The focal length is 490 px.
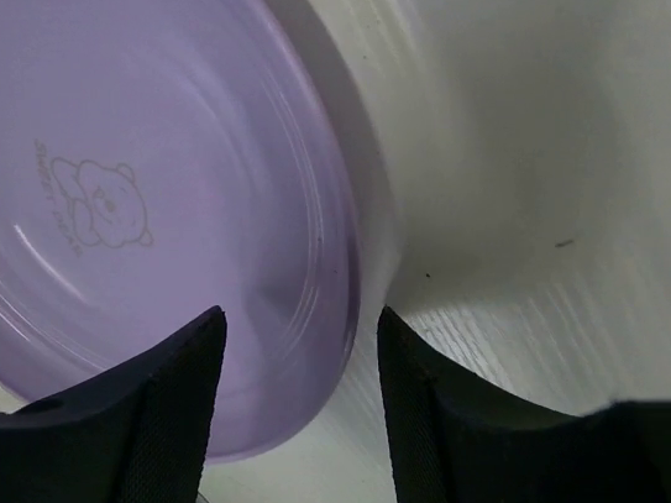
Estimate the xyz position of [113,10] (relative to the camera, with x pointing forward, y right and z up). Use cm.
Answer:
(13.5, -6.3, 6.8)

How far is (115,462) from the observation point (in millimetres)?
70

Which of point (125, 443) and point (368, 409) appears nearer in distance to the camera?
point (125, 443)

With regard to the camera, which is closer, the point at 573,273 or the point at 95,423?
the point at 95,423

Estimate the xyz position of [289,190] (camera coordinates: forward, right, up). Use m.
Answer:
(0.142, -0.013, 0.018)

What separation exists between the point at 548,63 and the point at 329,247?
0.073 meters

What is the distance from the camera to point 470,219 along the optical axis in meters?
0.131

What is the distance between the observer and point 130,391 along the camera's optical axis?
0.268 ft

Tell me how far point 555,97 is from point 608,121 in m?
0.013

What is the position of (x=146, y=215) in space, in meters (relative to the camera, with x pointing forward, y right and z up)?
(0.165, -0.065, 0.012)

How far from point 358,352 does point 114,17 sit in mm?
127

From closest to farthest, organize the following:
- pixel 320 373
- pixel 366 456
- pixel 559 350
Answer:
pixel 559 350 < pixel 320 373 < pixel 366 456

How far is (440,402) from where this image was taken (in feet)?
0.259

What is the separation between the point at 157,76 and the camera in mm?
140

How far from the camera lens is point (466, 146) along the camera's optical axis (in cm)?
12.3

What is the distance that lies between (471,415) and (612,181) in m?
0.077

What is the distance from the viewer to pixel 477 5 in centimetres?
10.9

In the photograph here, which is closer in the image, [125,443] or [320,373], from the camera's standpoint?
[125,443]

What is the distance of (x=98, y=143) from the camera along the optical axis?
15.7 centimetres

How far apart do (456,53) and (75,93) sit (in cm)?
11.6

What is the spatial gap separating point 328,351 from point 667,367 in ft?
0.315

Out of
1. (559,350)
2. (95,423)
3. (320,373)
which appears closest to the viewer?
(95,423)

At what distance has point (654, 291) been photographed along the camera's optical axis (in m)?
0.125
